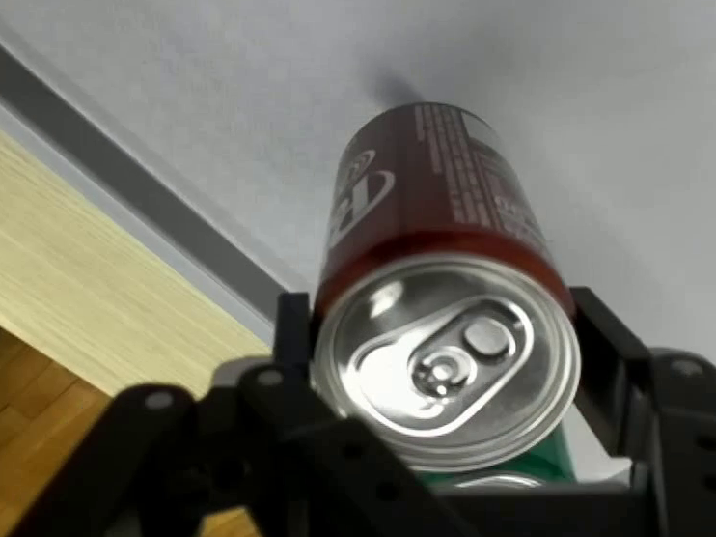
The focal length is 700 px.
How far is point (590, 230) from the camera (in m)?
0.285
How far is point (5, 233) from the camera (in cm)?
32.9
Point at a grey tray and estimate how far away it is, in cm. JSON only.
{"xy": [678, 50], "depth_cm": 24.5}
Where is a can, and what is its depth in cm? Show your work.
Position in the image: (447, 340)
Edges: (319, 285), (568, 289)
Apparent size = sqrt((568 - 319)^2 + (289 - 285)^2) = 249 px
Physical size: about 5.0 cm
Distance from the camera = focal length * physical size / apparent size = 700 * 5.0 / 249 = 14.1 cm
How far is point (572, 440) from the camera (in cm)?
34.5
